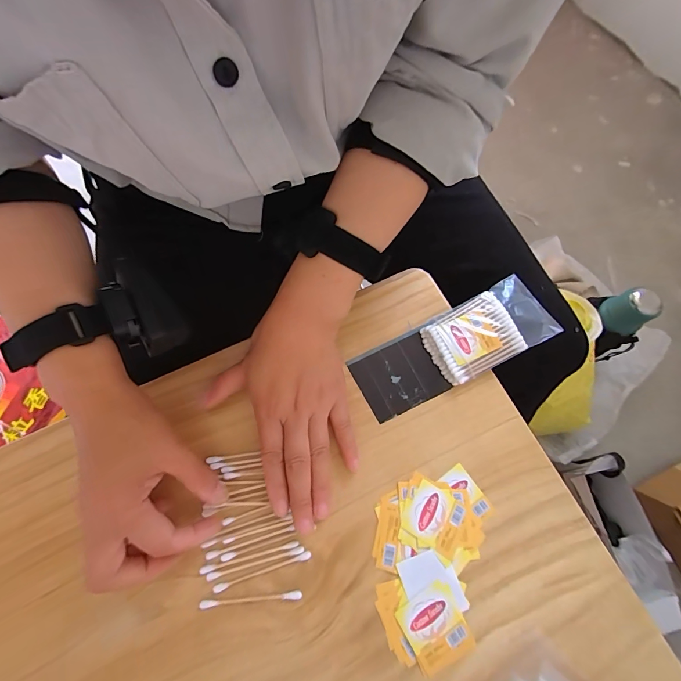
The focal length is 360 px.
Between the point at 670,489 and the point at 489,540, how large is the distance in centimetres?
114.7

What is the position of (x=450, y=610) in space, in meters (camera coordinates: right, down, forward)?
(0.077, 0.191, 0.265)

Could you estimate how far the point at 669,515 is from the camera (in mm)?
747

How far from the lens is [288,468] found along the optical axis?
0.272 metres

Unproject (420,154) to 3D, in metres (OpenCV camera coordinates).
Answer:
(0.052, -0.121, 0.231)

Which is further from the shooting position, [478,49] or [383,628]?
[383,628]

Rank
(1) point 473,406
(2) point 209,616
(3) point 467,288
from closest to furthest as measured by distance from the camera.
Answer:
(2) point 209,616 < (1) point 473,406 < (3) point 467,288

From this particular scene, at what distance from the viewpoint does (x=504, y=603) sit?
0.273m

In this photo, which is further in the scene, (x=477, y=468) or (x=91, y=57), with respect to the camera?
(x=477, y=468)

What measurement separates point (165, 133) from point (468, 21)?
169mm

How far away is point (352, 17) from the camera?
0.475 feet

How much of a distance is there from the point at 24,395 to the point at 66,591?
2.524 ft

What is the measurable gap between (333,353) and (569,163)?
125.4 cm

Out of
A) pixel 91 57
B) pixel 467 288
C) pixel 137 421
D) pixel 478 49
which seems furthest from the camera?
pixel 467 288

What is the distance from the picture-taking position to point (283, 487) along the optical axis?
27.4cm

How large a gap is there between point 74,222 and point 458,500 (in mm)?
356

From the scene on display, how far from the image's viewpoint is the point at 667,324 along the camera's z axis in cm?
101.1

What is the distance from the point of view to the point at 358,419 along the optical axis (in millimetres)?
307

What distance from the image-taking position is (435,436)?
1.001 feet

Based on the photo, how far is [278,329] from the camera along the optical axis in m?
0.269

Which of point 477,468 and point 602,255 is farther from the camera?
point 602,255

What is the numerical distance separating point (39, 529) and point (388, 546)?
0.265 meters

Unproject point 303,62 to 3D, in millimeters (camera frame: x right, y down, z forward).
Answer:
(-17, -131, 165)
